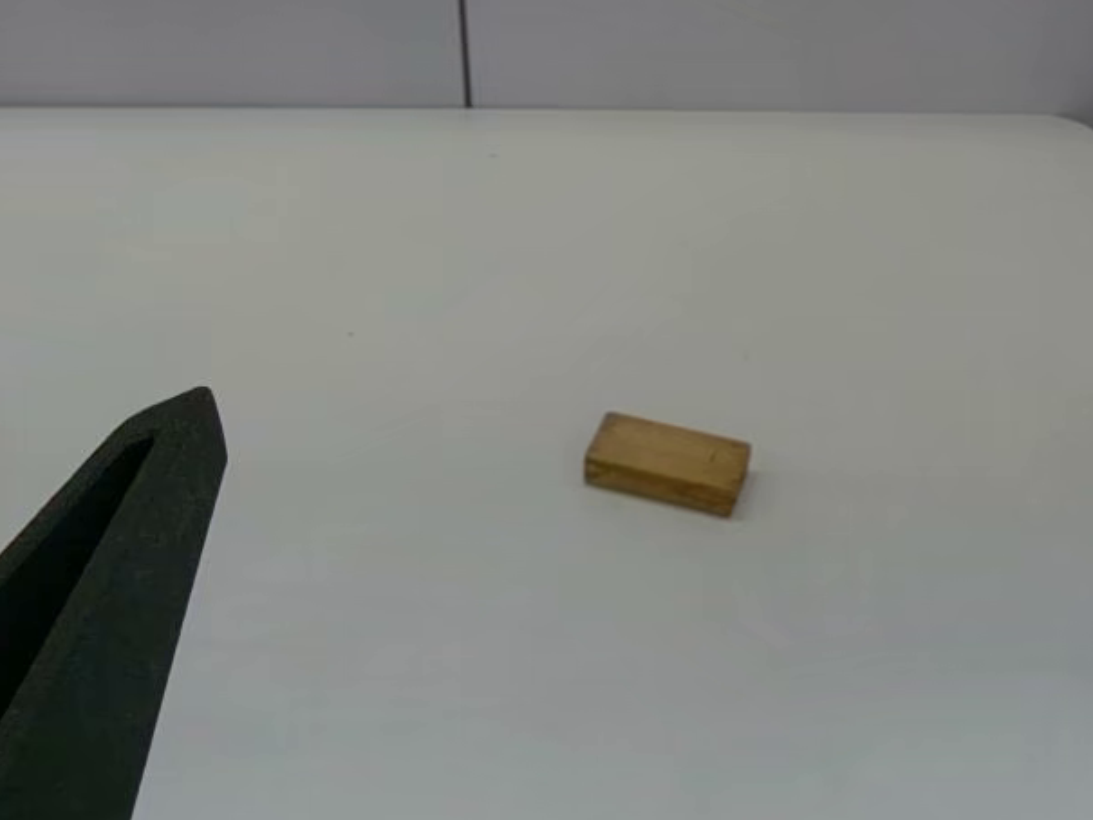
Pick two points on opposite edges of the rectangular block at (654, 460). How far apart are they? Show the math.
Physical size ~ 6.0 cm
Endpoints: (589, 444), (745, 483)
Size in pixels = sqrt((745 - 589)**2 + (483 - 444)**2) = 161 px
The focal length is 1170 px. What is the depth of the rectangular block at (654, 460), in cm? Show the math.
Distance = focal length * physical size / size in pixels = 1170 * 6.0 / 161 = 43.6 cm
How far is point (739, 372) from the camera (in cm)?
49.4
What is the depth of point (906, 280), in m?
0.549
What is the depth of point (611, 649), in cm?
38.1
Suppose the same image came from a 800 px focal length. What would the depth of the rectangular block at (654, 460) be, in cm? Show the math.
Distance = focal length * physical size / size in pixels = 800 * 6.0 / 161 = 29.8 cm
